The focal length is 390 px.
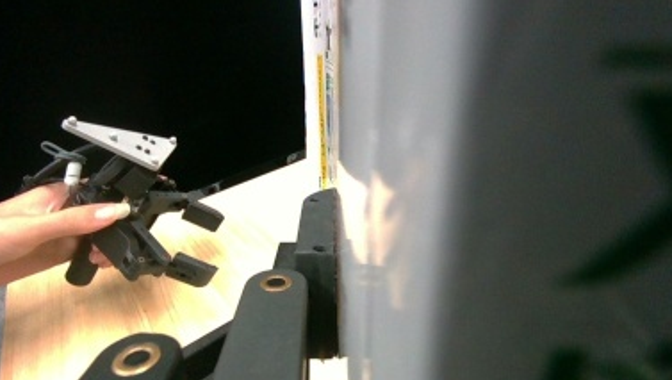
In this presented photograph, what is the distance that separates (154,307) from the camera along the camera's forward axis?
0.368 metres

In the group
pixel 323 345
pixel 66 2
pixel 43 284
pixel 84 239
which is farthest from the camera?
pixel 66 2

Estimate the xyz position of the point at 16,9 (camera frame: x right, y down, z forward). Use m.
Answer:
(-0.790, -0.446, 0.958)

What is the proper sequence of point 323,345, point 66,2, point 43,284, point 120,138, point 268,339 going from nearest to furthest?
1. point 268,339
2. point 323,345
3. point 120,138
4. point 43,284
5. point 66,2

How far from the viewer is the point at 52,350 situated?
1.099ft

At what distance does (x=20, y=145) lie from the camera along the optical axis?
108.5 centimetres

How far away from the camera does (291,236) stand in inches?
17.36

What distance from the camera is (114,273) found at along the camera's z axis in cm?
41.4

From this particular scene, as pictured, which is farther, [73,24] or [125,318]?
[73,24]

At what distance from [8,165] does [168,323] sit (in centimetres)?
109.3

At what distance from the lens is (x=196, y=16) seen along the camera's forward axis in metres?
1.217

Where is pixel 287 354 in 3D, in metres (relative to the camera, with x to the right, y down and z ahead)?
(-0.008, 0.027, 0.064)

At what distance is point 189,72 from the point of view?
1.277 meters

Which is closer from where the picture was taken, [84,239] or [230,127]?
[84,239]

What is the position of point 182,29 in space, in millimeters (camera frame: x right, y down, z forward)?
(-476, -499, 1205)

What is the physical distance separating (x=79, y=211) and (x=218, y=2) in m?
1.138

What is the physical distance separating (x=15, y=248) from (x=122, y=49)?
3.353ft

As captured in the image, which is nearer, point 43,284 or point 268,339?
point 268,339

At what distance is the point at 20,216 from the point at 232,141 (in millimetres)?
1242

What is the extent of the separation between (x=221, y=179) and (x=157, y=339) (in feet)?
5.160

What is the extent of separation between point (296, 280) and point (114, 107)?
4.329ft

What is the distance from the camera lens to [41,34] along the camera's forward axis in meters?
1.005

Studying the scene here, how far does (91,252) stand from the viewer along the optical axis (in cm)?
33.6
